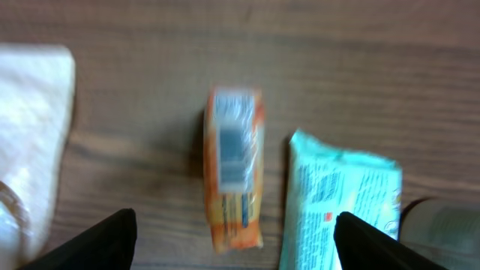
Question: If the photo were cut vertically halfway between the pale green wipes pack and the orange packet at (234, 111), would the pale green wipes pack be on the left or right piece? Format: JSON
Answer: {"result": "right"}

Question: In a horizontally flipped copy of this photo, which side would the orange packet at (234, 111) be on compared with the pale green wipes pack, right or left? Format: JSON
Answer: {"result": "right"}

